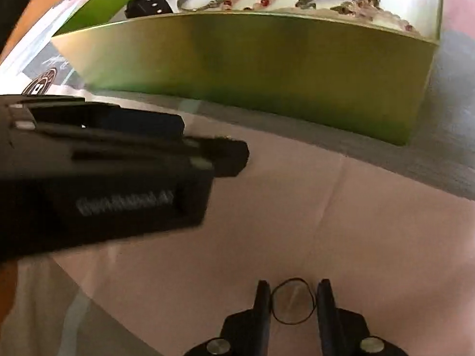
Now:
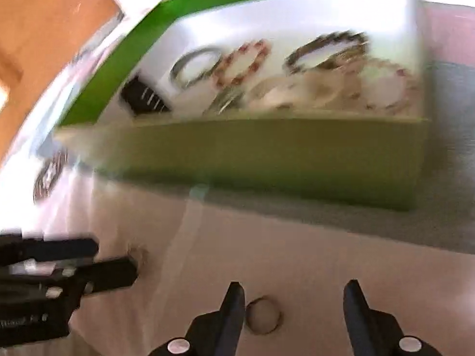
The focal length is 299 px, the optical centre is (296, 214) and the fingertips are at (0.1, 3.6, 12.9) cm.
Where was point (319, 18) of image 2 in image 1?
out of view
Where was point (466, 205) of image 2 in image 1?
[459, 152]
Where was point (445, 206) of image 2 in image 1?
[438, 149]
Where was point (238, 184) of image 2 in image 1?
[237, 97]
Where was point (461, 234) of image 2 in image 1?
[452, 175]
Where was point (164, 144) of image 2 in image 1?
[169, 44]
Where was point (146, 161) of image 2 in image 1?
[144, 70]
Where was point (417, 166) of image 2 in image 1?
[418, 101]
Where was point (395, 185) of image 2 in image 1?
[394, 115]
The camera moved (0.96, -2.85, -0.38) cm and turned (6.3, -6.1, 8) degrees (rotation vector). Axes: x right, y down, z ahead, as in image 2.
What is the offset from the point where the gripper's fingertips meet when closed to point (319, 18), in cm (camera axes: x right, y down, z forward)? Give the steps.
In image 1: out of view, so can't triangulate
Estimated depth ≈ 25.3 cm
Right of the camera ≈ 2.4 cm
Down from the camera ≈ -19.8 cm
From the fingertips = (right, down, depth) - fingertips = (2.4, -19.8, 25.3) - (0.1, 3.6, 12.9) = (2.3, -23.4, 12.4) cm
Would closing now pinch that exact spot? no
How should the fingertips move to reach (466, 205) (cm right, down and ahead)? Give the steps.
In image 1: (459, 152)
Lens distortion: too large to triangulate
Estimated depth ≈ 14.8 cm
Right of the camera ≈ 9.6 cm
Down from the camera ≈ -0.5 cm
From the fingertips = (right, down, depth) - fingertips = (9.6, -0.5, 14.8) - (0.1, 3.6, 12.9) = (9.5, -4.1, 1.9) cm
Would closing now pinch that exact spot? no
